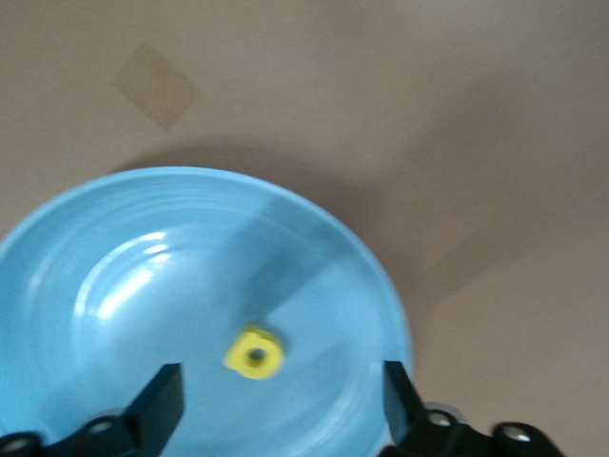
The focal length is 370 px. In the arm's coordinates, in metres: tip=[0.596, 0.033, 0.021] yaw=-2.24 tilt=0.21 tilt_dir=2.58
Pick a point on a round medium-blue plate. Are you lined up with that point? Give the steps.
Round medium-blue plate: at (96, 248)
Spot straight below the gripper: (285, 342)
Gap right in the picture ~ -0.084 m
Gap up in the picture ~ 0.053 m
Picture right, in the arm's axes = (cos(yaw), sin(yaw)) = (cos(-2.24), sin(-2.24)) = (-0.620, -0.784)
Picture up, in the arm's axes = (-sin(yaw), cos(yaw)) = (0.784, -0.620)
Move = gap right * picture right + gap up * picture up = -0.084 * (-0.620, -0.784) + 0.053 * (0.784, -0.620) = (0.094, 0.033) m
Target = tip + move = (0.596, 0.033) + (0.094, 0.033) = (0.690, 0.066) m
Distance to move = sqrt(0.094**2 + 0.033**2) = 0.100 m
Lined up (within 0.02 m)? 0.100 >= 0.02, so no
